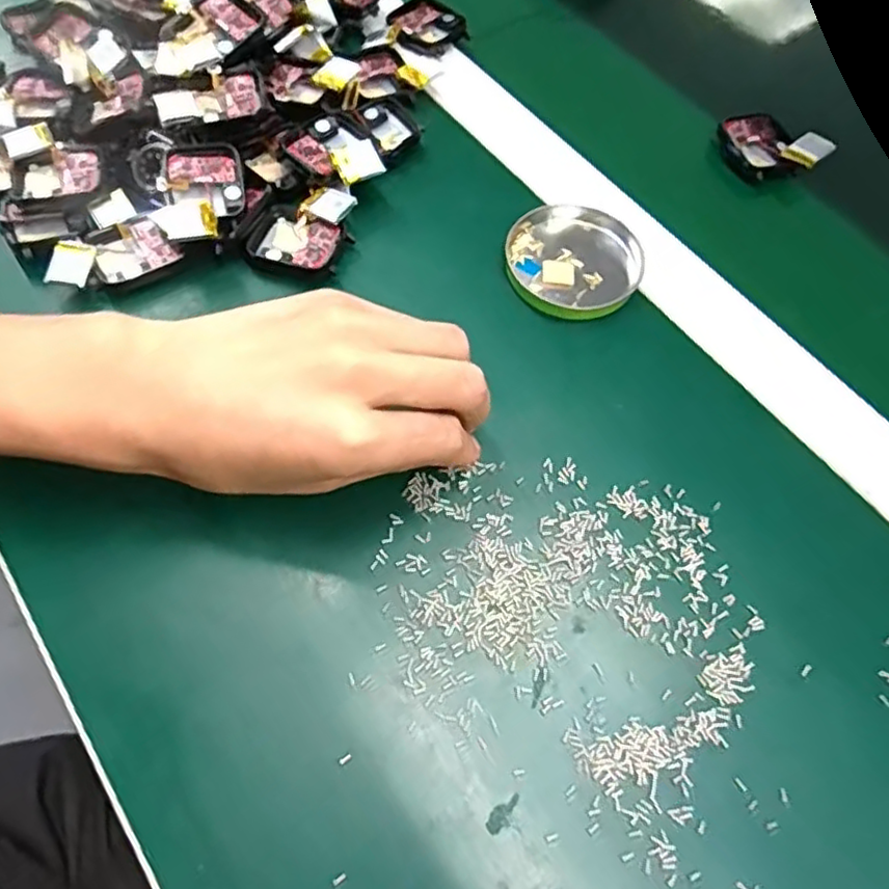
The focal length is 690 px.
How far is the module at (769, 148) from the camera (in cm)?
39.0
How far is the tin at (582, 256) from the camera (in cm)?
34.1
